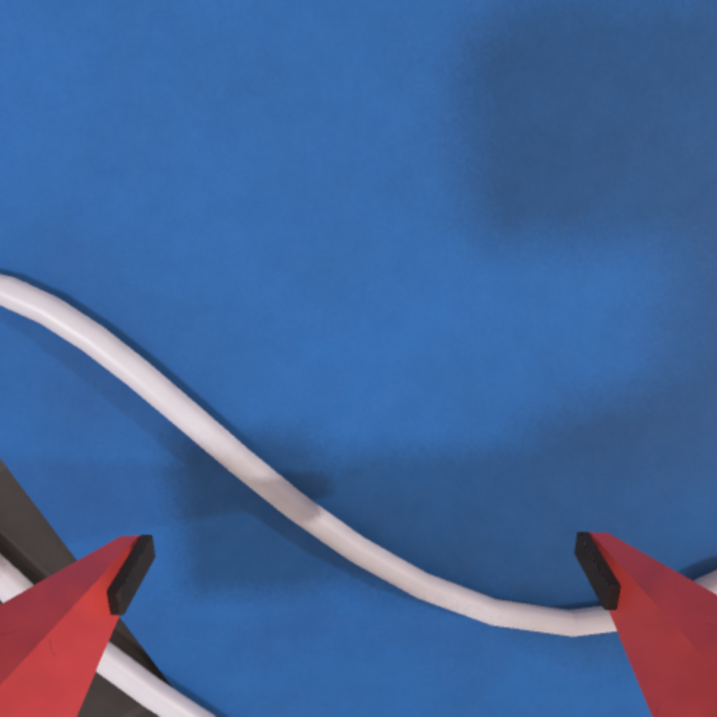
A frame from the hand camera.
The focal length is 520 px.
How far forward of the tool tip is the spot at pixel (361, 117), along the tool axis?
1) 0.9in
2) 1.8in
1
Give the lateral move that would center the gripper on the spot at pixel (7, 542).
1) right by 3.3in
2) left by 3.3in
2
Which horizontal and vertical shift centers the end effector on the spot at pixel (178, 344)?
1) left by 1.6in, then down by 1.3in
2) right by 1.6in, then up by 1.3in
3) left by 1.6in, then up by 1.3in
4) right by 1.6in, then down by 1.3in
3
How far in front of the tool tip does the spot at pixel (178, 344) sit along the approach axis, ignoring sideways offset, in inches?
0.8in
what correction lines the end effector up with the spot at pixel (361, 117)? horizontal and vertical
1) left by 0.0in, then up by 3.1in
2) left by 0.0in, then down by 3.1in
1
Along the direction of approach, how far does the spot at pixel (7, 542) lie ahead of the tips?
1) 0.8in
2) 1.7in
1
